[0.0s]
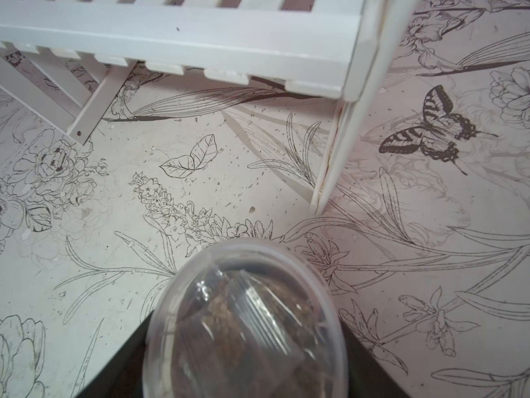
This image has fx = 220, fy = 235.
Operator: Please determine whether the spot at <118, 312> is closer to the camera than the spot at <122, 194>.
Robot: Yep.
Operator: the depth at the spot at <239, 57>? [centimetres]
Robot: 7.9 cm.
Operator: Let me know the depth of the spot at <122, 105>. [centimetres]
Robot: 27.0 cm.
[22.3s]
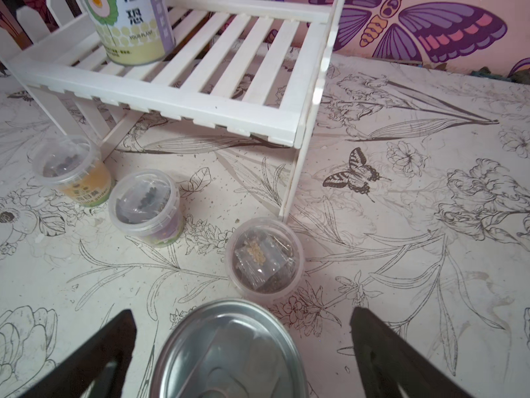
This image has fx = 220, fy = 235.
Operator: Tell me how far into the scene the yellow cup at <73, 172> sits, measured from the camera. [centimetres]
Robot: 22.7 cm.
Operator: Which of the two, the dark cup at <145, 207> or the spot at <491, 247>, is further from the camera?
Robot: The spot at <491, 247>.
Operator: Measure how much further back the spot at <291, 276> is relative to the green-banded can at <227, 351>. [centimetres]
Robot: 7.8 cm.
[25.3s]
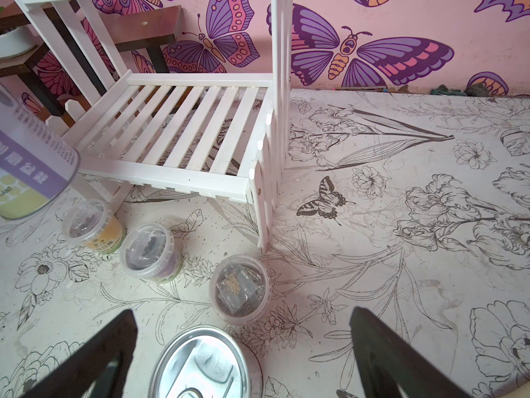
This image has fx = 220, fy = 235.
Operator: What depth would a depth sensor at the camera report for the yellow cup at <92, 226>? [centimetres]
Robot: 31.0 cm.
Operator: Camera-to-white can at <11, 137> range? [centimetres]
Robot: 13.5 cm.
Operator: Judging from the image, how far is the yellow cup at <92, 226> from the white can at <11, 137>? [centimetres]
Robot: 20.9 cm.
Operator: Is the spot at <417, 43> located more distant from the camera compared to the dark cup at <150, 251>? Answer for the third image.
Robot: Yep.
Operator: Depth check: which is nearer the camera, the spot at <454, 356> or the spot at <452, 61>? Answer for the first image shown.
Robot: The spot at <454, 356>.
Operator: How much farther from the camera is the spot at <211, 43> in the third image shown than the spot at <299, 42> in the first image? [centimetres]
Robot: 47.8 cm.
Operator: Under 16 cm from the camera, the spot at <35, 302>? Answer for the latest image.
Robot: Nope.
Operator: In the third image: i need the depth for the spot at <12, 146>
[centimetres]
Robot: 13.7 cm.
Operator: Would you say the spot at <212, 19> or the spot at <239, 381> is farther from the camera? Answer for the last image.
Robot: The spot at <212, 19>.
